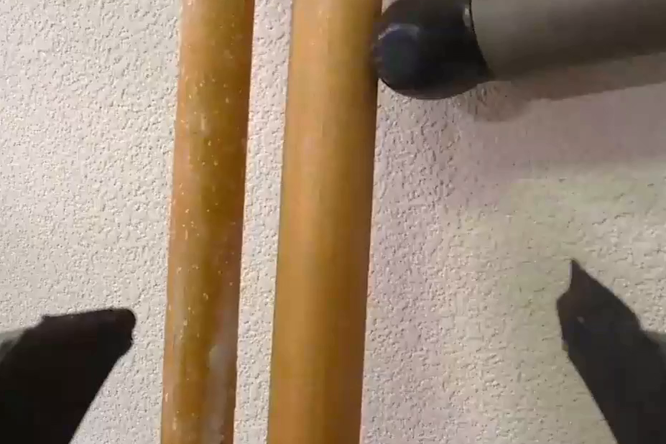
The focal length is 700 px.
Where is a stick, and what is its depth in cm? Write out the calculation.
Pixel: (327, 180)
Endpoints: (273, 320), (364, 325)
Apparent span = √((364 - 273)² + (325 - 320)²) = 91 px
True span ≈ 2.8 cm
Depth = focal length × true span / apparent span = 700 × 2.8 / 91 = 21.5 cm
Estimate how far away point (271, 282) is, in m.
0.335
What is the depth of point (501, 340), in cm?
27.5
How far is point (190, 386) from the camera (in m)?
0.213
